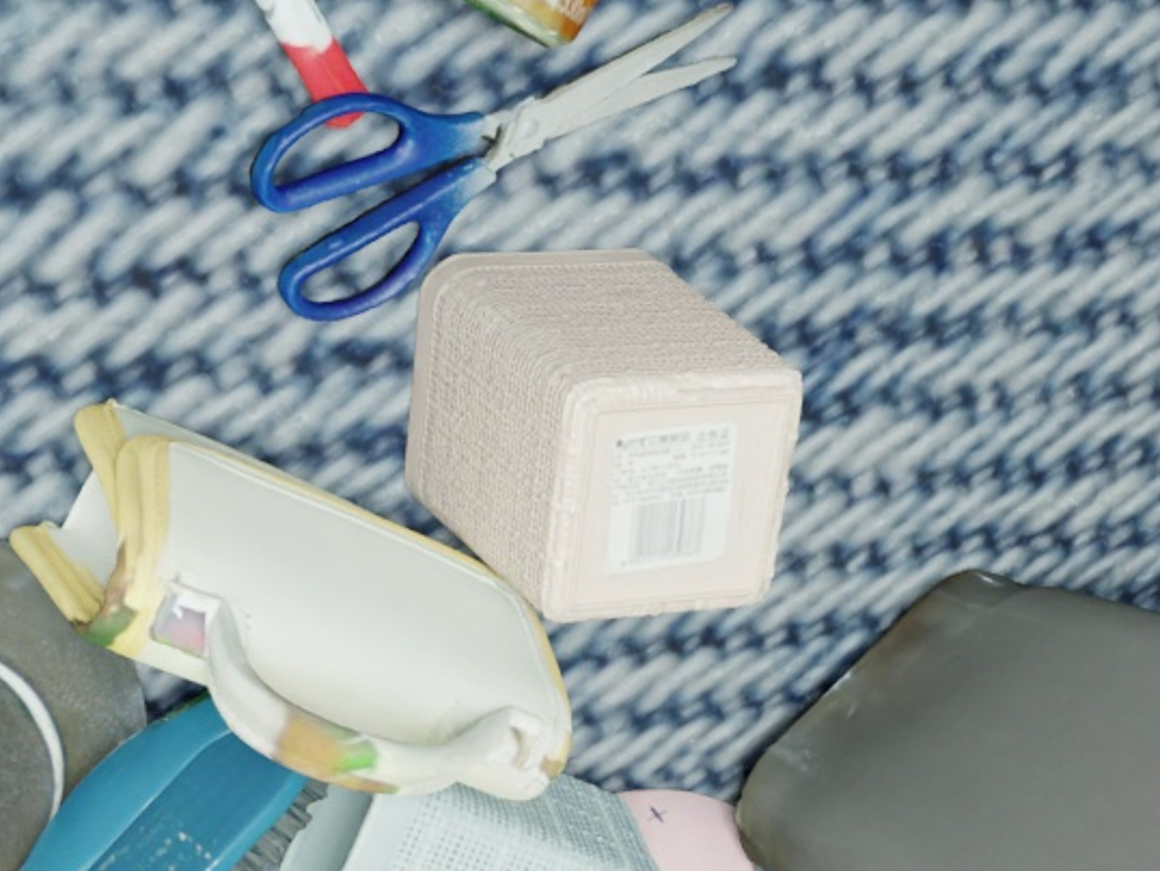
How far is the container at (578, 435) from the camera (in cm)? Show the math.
Edge pixels: (407, 435), (796, 435)
True size ≈ 12.3 cm
Size in pixels = 796 - 407 = 389 px
Focal length ≈ 1980 px
Distance = focal length · true size / size in pixels = 1980 · 12.3 / 389 = 62.6 cm
